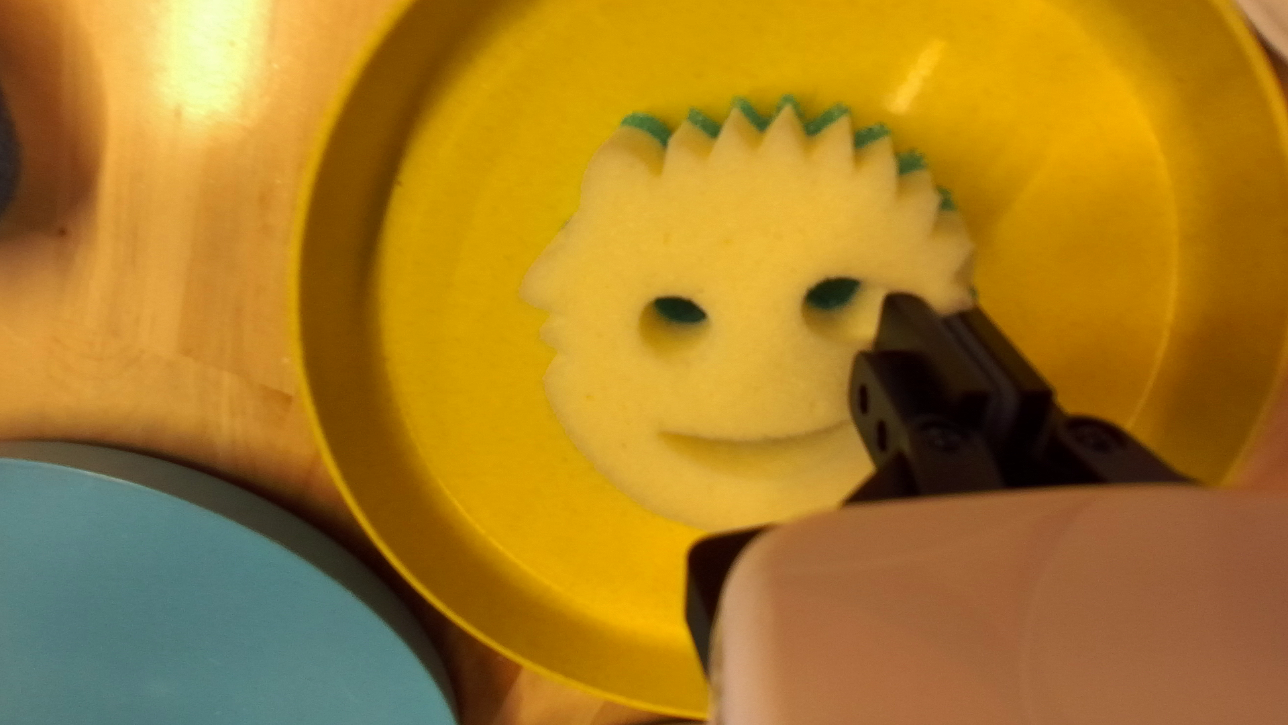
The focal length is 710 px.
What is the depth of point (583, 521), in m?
0.23
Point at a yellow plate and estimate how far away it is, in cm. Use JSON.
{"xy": [449, 417], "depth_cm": 21.6}
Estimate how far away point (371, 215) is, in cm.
18.3
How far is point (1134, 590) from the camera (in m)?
0.07
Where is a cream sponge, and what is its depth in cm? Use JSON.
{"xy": [724, 376], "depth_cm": 16.2}
